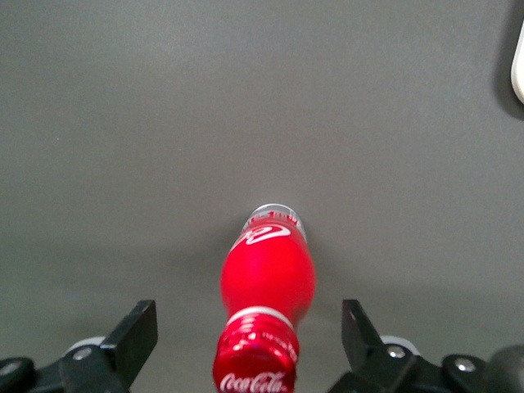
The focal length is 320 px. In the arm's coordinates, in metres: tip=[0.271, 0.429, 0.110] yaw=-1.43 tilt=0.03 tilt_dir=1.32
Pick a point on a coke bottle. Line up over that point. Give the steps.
Coke bottle: at (268, 282)
Spot straight below the gripper: (246, 305)
Offset right in the image ≈ 0.012 m
Offset up in the image ≈ 0.018 m
Image right, in the arm's axes = (cos(yaw), sin(yaw)) = (cos(-1.43), sin(-1.43)) = (0.140, -0.990)
Image up, in the arm's axes = (-sin(yaw), cos(yaw)) = (0.990, 0.140)
Move = offset right * image right + offset up * image up = 0.012 * (0.140, -0.990) + 0.018 * (0.990, 0.140) = (0.019, -0.009) m
Target = tip + move = (0.271, 0.429) + (0.019, -0.009) = (0.290, 0.420) m
Distance to move = sqrt(0.019^2 + (-0.009)^2) = 0.021 m
Lined up before the move (within 0.02 m)? 0.021 >= 0.02, so no
